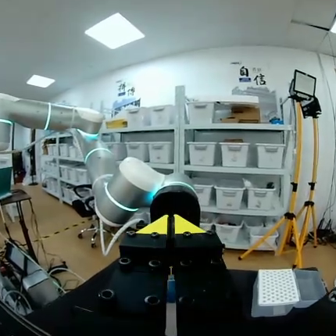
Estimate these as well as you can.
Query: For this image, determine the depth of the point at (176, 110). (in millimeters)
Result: 1631 millimeters
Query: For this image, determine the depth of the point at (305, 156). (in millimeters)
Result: 1487 millimeters
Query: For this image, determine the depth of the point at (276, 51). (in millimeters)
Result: 1472 millimeters
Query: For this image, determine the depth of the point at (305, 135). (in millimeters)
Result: 1469 millimeters
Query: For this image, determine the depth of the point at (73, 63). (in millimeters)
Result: 2189 millimeters
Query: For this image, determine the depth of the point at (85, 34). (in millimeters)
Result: 1449 millimeters
